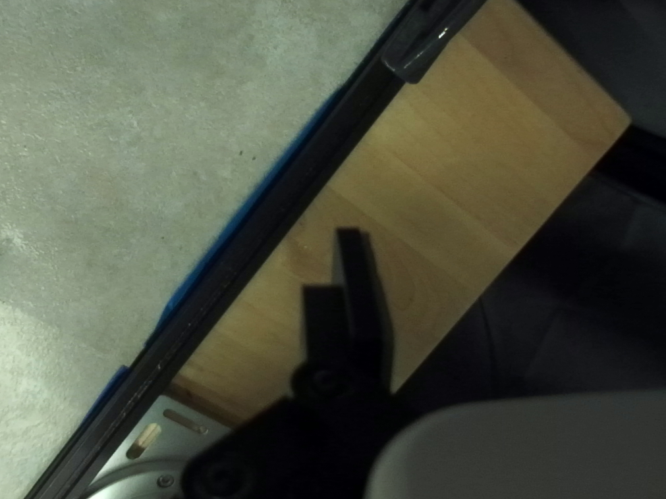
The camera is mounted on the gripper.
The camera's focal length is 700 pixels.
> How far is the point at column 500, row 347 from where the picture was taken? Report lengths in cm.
Around 134.3 cm.
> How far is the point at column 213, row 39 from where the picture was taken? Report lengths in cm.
Around 33.7 cm.
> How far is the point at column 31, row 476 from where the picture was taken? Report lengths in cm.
Around 40.6 cm.
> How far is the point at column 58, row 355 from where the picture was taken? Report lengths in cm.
Around 38.0 cm.
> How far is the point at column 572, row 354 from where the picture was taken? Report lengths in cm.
Around 130.0 cm.
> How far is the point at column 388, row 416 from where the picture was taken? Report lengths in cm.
Around 10.1 cm.
